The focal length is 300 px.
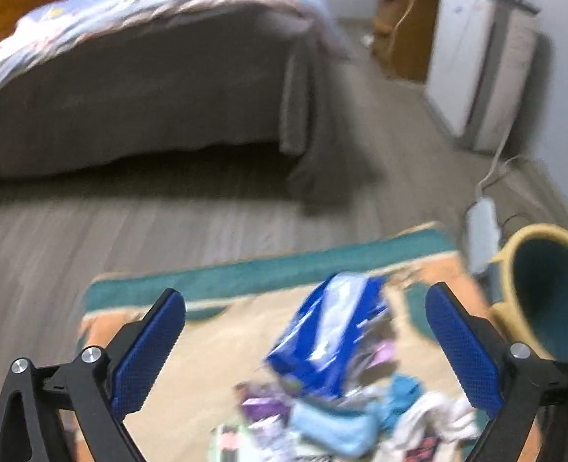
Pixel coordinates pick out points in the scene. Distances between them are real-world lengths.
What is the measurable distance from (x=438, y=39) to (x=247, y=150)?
0.883 m

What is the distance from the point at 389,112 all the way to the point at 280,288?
3.381ft

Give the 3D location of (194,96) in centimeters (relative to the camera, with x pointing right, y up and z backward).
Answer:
(-21.7, 31.4, -64.1)

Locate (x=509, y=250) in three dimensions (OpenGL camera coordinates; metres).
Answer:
(0.302, -0.033, -0.323)

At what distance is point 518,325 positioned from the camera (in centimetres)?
25.6

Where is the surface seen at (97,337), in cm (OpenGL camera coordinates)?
(-23.5, -13.7, -30.7)

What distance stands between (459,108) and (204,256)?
0.953m

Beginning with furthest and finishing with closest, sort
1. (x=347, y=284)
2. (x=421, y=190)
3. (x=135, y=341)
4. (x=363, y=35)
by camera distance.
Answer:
(x=363, y=35), (x=421, y=190), (x=347, y=284), (x=135, y=341)

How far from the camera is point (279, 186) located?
82.7 centimetres

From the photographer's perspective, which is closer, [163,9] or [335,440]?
[335,440]

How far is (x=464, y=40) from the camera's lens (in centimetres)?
71.6

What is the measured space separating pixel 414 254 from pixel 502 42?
0.823 m

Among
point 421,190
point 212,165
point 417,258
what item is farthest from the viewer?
point 212,165

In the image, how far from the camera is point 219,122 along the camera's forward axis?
0.686 m

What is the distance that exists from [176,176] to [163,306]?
0.851 meters

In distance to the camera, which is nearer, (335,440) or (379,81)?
(335,440)

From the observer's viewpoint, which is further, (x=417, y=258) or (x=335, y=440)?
(x=417, y=258)

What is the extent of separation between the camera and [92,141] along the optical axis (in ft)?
2.445

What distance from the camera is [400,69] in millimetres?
1308

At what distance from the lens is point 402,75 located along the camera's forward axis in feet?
4.376

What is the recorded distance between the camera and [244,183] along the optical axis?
0.839 m

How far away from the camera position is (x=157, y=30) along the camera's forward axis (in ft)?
1.777

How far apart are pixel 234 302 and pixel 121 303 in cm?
14.9
